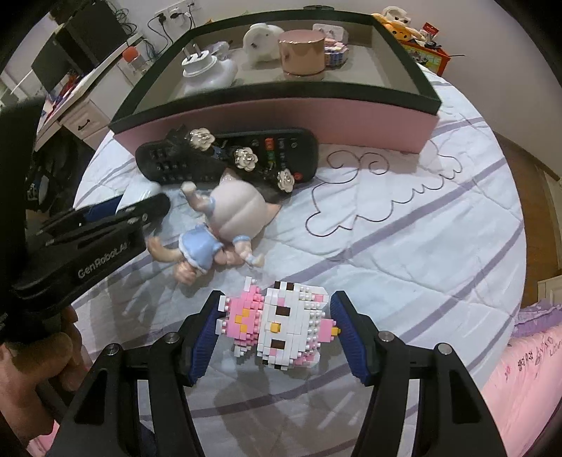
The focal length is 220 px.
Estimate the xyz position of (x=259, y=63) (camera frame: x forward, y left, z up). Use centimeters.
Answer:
(20.1, 2.3, 22.0)

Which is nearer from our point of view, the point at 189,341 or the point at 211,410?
the point at 189,341

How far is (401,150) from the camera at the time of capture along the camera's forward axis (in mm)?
146

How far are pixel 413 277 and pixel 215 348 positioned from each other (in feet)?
0.454

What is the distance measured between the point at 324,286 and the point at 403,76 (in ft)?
0.661

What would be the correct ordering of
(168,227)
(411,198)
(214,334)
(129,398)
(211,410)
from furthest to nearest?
1. (168,227)
2. (411,198)
3. (211,410)
4. (214,334)
5. (129,398)

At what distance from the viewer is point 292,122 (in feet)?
0.461

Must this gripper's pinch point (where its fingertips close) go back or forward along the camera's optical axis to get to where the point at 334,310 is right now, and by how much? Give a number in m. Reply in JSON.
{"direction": "back", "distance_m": 0.021}

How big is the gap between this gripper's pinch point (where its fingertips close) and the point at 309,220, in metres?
0.056

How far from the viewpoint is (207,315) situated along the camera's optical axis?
9.0cm

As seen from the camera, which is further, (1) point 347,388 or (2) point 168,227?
(2) point 168,227

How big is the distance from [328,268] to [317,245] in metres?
0.016

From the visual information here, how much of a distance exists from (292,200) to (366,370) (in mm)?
115

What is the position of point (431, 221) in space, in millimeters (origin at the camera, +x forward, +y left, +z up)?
(128, -112, 14)

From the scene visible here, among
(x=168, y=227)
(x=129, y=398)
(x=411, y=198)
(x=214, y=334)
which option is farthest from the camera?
(x=168, y=227)

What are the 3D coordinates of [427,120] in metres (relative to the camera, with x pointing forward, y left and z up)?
(0.108, -0.107, 0.085)

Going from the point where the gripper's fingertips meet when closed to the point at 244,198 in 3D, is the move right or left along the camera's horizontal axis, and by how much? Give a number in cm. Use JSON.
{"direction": "left", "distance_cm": 2.0}

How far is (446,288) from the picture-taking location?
0.113 meters

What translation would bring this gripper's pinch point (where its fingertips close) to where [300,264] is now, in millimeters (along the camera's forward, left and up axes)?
(6, -13, 22)

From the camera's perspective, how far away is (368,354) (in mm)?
67

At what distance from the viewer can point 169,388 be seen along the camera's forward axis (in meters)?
0.049

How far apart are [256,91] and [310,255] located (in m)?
0.112

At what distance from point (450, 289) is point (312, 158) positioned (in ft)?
0.436

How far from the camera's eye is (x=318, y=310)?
0.317 ft

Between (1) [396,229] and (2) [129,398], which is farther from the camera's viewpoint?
(1) [396,229]

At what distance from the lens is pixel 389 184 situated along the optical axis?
0.461 ft

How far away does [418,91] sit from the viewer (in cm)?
11.5
